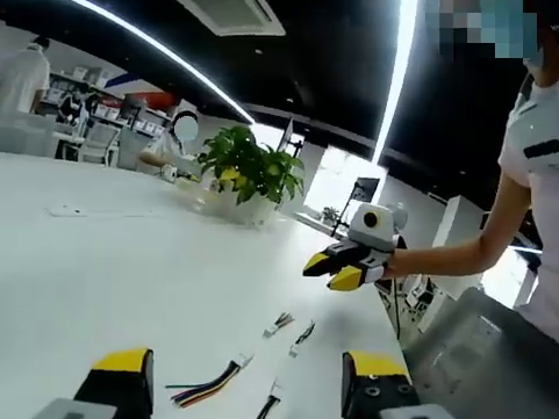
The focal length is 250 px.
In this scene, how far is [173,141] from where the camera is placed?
1.367 metres

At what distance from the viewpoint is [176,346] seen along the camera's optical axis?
16.4cm

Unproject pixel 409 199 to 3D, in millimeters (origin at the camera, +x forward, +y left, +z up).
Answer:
(5015, -2956, 312)

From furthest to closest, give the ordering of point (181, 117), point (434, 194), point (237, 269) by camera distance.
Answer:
point (434, 194) > point (181, 117) > point (237, 269)

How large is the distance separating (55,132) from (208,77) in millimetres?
3183

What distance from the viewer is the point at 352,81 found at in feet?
9.871

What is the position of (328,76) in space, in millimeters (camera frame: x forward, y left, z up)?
(3122, -739, 1934)

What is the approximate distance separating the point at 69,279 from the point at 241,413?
0.653ft

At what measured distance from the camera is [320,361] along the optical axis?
228 mm

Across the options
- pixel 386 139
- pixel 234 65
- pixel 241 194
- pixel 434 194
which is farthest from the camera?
pixel 434 194

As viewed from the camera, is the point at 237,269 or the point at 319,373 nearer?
the point at 319,373

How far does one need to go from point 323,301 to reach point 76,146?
3.014 m

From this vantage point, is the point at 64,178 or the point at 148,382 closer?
the point at 148,382

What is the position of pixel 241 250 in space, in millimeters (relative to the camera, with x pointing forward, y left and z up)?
(527, 84, -89)

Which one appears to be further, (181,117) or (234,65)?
(234,65)

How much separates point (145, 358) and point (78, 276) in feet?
0.569

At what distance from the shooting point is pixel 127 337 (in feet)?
0.473

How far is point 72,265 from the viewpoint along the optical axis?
186 millimetres

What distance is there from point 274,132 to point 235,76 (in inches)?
73.74

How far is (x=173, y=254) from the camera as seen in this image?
1.130ft

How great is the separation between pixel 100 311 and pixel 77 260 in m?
0.091

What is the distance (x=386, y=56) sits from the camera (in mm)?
2124

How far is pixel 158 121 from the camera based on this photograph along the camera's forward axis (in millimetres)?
5402
